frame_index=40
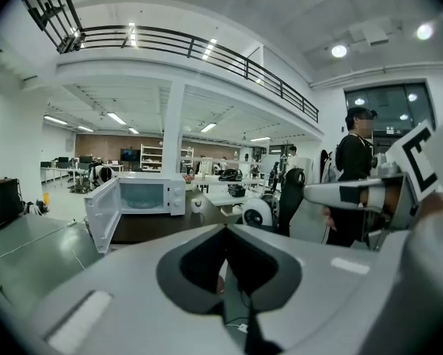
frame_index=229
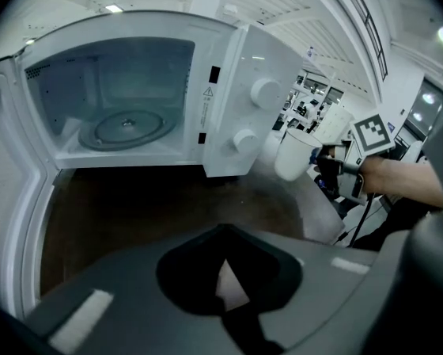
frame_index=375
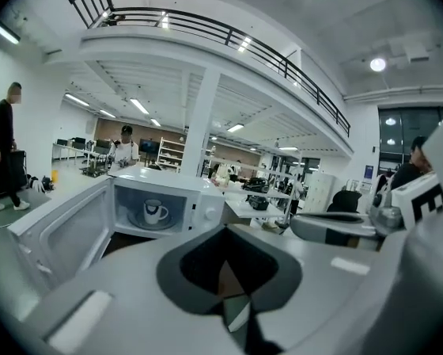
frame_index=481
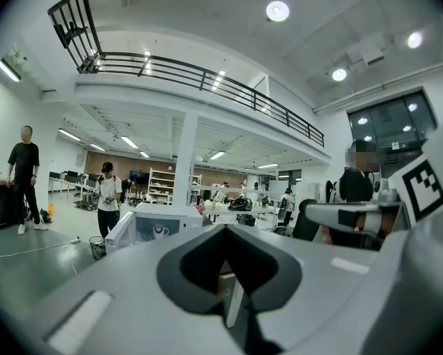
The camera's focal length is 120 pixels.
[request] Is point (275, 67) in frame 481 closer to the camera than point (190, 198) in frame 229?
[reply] no
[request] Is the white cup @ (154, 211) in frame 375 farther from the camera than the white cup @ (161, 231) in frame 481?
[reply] no
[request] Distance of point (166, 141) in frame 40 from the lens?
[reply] 1.56m
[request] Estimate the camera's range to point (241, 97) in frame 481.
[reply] 2.29m
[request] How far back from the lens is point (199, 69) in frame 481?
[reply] 1.94m
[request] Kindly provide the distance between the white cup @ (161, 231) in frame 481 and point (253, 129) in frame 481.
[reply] 2.22m
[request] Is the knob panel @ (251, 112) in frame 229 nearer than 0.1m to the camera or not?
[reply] no
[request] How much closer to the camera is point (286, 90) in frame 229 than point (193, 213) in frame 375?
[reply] 0.32m
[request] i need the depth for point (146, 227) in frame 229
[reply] 0.15m
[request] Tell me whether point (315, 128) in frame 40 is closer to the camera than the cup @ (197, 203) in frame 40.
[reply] no
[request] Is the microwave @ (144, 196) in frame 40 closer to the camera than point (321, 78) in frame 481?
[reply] yes
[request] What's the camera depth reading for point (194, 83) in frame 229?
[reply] 0.13m
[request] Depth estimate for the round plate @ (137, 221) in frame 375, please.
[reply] 0.44m
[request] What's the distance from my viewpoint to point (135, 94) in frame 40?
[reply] 2.07m
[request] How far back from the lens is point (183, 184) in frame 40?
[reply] 0.73m
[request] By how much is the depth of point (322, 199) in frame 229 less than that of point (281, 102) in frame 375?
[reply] 1.31m
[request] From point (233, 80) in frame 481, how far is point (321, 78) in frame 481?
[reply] 3.86m
